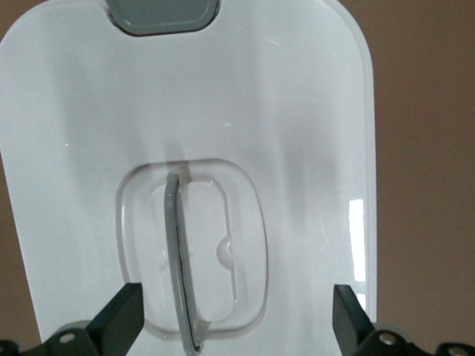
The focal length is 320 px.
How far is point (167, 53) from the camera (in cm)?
18.4
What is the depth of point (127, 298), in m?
0.135
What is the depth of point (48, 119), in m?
0.195
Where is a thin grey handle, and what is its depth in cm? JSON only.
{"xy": [187, 328], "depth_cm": 18.7}
